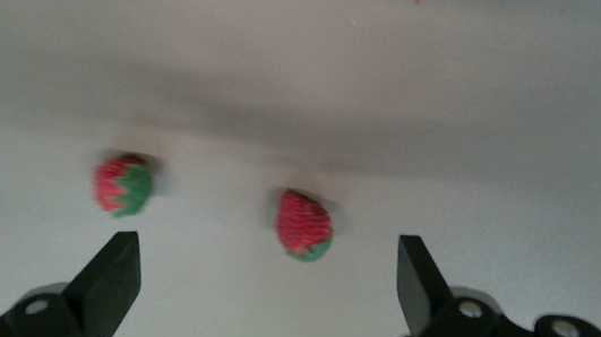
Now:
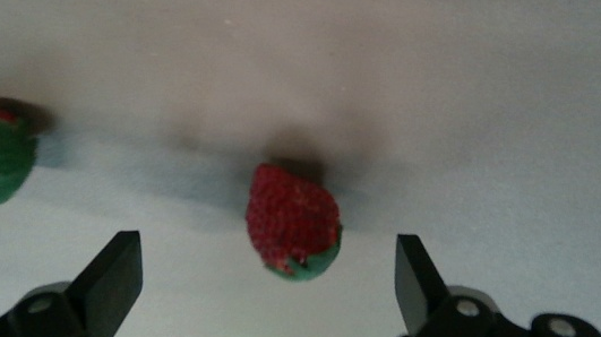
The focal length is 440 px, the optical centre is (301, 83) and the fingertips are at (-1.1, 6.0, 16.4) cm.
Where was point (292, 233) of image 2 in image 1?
[303, 231]
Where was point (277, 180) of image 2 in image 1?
[295, 200]
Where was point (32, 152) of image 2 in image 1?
[150, 184]
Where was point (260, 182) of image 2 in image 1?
[284, 201]
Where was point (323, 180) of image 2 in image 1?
[321, 201]
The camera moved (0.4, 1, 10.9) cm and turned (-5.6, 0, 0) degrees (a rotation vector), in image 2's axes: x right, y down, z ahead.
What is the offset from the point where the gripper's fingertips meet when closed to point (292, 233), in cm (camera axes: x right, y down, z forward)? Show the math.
Match in image 1: (303, 231)
Lens distortion: small
Without the rotation = (303, 231) rotated by (5.6, 0, 0) degrees = (303, 185)
Disparity in y = 185 - 233 = -48 px
Pixels from centre = 185 - 83 = 102 px
Depth = (focal length · move down - pixels from centre · move ahead) / disparity = (440 · 1 - 102 · 10.9) / (-48) = (440 - 1111.8) / (-48) = -671.8 / (-48) = 14.0 cm
Right of the camera = (x - centre x) · depth / focal length = (292 - 301) · 14.0 / 440 = -0.3 cm
Down from the camera = (y - centre y) · depth / focal length = (233 - 83) · 14.0 / 440 = 4.8 cm
From the fingertips = (right, down, depth) - fingertips = (-0.3, 4.8, 14.0) - (-1.1, 6.0, 16.4) = (0.8, -1.2, -2.4) cm
Between the fingers? maybe
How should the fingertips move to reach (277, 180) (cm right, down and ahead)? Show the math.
Match in image 1: (295, 200)
Lens distortion: small
Without the rotation = (295, 200) rotated by (5.6, 0, 0) degrees = (295, 155)
Disparity in y = 155 - 180 = -25 px
Pixels from centre = 155 - 83 = 72 px
Depth = (focal length · move down - pixels from centre · move ahead) / disparity = (440 · 1 - 72 · 10.9) / (-25) = (440 - 784.8) / (-25) = -344.8 / (-25) = 13.8 cm
Right of the camera = (x - centre x) · depth / focal length = (277 - 301) · 13.8 / 440 = -0.8 cm
Down from the camera = (y - centre y) · depth / focal length = (180 - 83) · 13.8 / 440 = 3.0 cm
From the fingertips = (right, down, depth) - fingertips = (-0.8, 3.0, 13.8) - (-1.1, 6.0, 16.4) = (0.3, -3.0, -2.6) cm
Between the fingers? no
